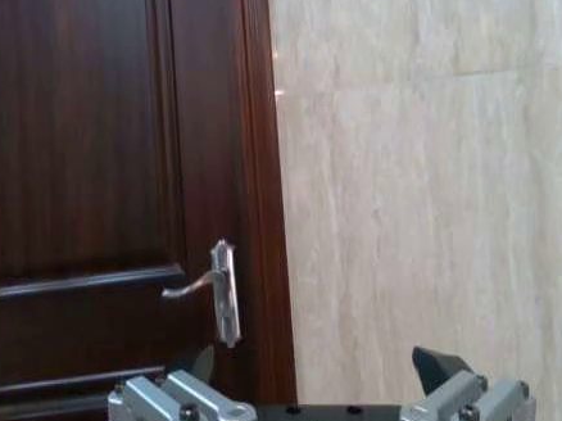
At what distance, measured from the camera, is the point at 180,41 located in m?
0.773

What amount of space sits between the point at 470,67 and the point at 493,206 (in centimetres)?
17.5

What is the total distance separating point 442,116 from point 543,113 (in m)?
0.167

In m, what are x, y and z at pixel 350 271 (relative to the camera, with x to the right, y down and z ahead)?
(0.115, 0.075, 0.672)

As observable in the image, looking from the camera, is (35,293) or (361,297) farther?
(35,293)

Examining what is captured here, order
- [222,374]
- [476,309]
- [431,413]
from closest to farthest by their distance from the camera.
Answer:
[431,413], [476,309], [222,374]

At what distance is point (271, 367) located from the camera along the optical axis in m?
0.647

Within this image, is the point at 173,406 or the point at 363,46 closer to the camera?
the point at 173,406

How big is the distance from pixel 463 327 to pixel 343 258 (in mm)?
216

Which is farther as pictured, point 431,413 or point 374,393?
point 374,393

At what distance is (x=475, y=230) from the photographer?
2.181ft

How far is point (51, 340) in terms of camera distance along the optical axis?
0.778 meters

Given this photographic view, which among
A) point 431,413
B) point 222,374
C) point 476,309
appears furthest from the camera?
point 222,374

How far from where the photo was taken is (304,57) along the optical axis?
0.685 meters

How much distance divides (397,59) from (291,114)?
0.611ft

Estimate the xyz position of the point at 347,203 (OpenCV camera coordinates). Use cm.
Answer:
(10.9, -0.8, 67.5)

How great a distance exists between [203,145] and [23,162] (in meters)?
0.336

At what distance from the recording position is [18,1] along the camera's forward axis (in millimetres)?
776

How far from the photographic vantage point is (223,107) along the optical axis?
772 mm

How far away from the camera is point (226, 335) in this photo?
0.767 m

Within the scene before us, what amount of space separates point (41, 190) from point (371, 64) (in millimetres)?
622

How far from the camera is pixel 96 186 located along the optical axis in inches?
30.60

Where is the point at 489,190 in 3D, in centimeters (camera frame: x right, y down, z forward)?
(34.3, -2.4, 66.5)
